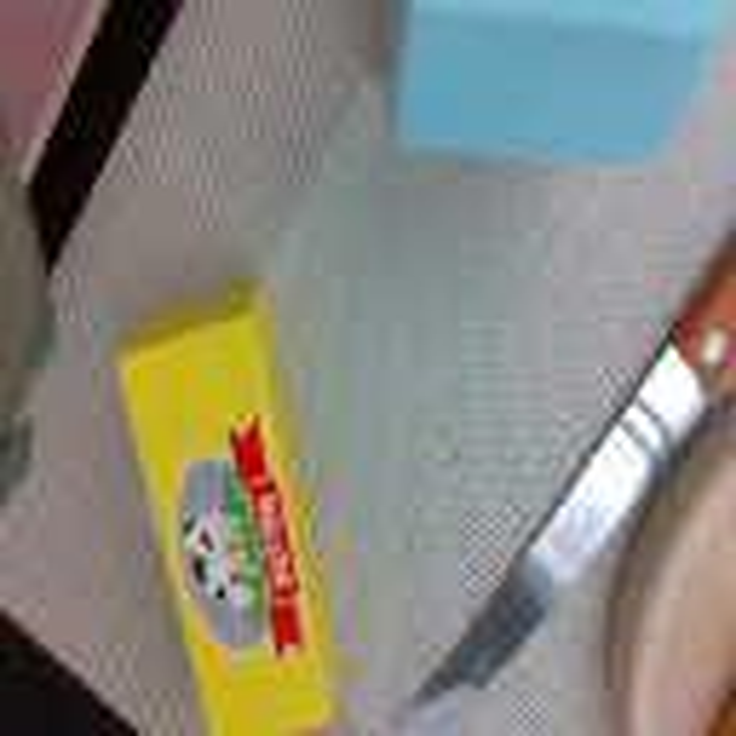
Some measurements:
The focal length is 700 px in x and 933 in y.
| estimated depth of point (698, 221) | 7.6in |
| estimated depth of the butter packet located at (238, 526) | 7.1in |
| estimated depth of the knife blade located at (577, 520) | 8.2in |
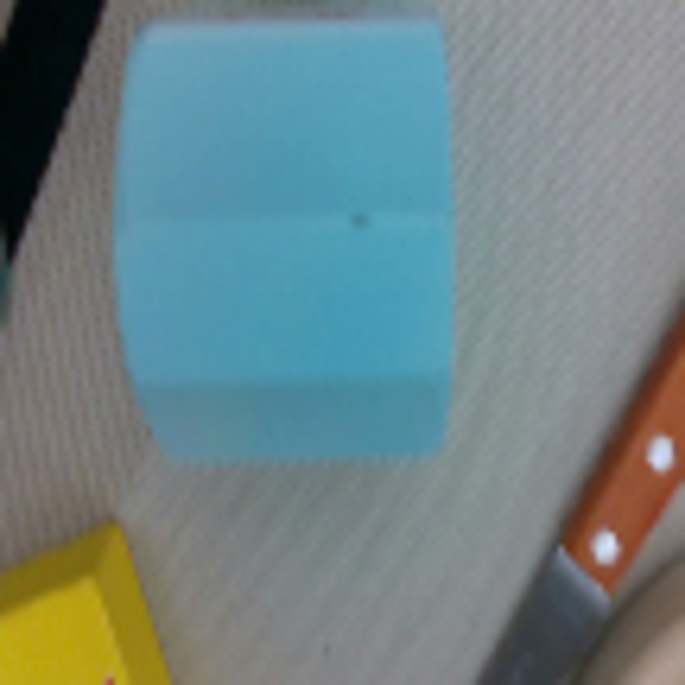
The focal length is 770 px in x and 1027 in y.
| estimated depth of point (47, 516) | 7.2in |
| estimated depth of point (358, 586) | 7.7in |
| estimated depth of point (149, 574) | 7.4in |
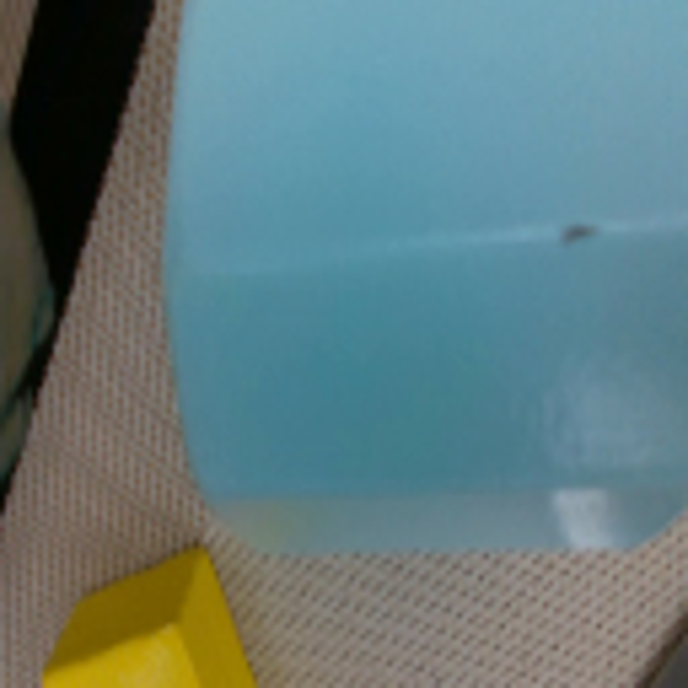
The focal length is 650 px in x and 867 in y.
| estimated depth of point (556, 658) | 6.1in |
| estimated depth of point (196, 529) | 5.4in |
| estimated depth of point (126, 524) | 5.3in |
